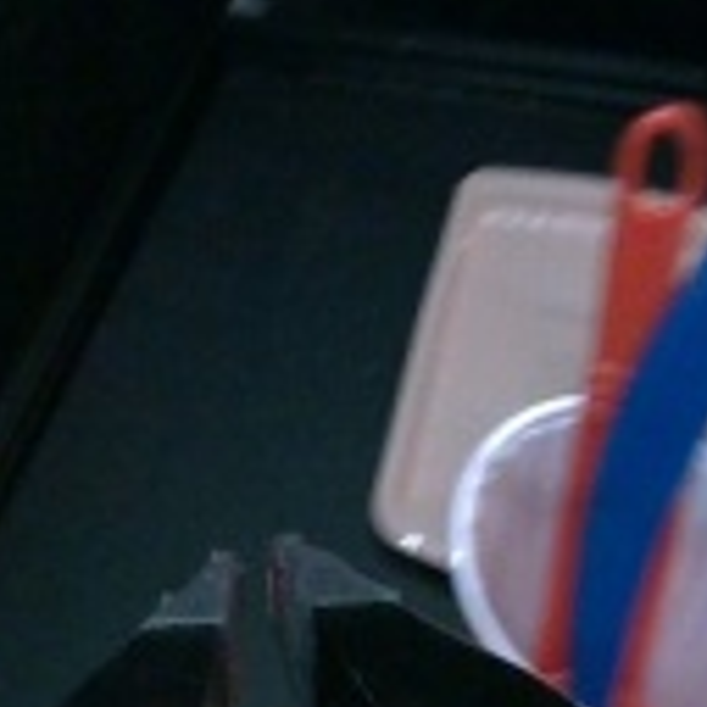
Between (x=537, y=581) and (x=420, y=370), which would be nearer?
(x=537, y=581)

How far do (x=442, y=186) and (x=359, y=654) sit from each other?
41.3cm

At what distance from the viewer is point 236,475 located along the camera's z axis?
401mm

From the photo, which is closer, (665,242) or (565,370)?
(665,242)

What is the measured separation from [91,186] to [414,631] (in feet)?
1.330

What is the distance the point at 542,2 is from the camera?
579 mm

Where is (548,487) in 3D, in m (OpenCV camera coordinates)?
(0.065, 0.034, 0.303)

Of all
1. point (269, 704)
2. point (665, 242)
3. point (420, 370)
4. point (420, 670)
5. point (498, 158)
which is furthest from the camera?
point (498, 158)

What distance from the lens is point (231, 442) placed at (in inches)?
16.22

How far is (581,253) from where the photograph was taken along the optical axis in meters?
0.467

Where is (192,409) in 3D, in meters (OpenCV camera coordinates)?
(-0.080, 0.021, 0.423)

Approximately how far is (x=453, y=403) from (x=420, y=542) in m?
0.061

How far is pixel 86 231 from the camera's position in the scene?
469 millimetres

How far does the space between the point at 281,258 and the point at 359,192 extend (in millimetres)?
58

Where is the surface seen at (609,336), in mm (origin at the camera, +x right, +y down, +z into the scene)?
(86, -4, 311)

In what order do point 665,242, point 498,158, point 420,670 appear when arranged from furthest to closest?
point 498,158
point 665,242
point 420,670

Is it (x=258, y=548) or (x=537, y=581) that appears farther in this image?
(x=258, y=548)

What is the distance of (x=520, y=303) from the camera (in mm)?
449

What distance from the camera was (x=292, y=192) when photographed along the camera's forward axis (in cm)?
50.5

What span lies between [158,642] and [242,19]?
51.9 centimetres

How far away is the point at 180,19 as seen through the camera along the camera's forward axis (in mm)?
537

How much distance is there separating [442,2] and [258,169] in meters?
0.157

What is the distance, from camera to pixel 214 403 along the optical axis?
16.71 inches
